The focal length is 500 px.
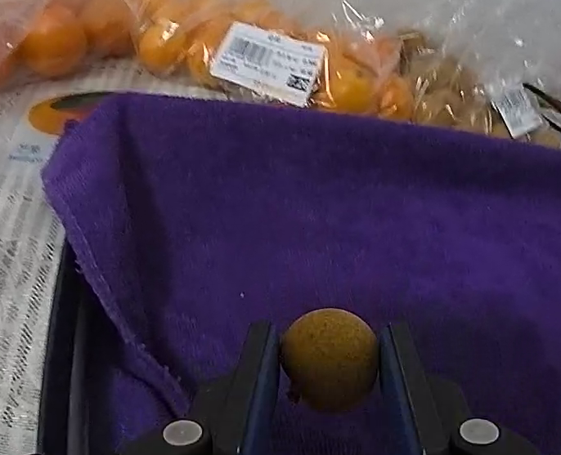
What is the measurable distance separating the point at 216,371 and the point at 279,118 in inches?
4.33

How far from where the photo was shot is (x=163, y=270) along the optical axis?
17.5 centimetres

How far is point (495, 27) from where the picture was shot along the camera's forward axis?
309 millimetres

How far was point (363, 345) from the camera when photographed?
115 millimetres

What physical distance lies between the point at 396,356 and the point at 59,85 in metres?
0.237

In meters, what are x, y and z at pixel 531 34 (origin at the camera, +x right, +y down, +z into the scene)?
(0.182, -0.142, 0.317)

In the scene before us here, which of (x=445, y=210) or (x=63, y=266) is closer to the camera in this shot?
(x=63, y=266)

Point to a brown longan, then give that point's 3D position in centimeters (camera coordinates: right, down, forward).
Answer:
[329, 359], at (1.1, 3.1, 11.4)

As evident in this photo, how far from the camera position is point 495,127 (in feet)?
0.903

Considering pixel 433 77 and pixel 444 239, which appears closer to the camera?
pixel 444 239

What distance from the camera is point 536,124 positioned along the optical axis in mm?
288

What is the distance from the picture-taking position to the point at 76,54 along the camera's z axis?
26.0 centimetres

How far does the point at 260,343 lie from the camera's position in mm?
110

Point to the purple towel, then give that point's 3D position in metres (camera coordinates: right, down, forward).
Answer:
[419,229], at (0.064, 0.001, 0.226)

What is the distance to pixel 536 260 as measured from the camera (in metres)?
0.228

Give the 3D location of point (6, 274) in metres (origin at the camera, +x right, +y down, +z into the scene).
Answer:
(-0.102, 0.018, 0.167)

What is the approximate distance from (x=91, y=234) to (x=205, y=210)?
63 millimetres

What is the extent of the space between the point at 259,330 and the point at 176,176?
100 mm

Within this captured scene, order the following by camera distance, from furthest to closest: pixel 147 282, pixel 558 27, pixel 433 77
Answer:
pixel 558 27
pixel 433 77
pixel 147 282
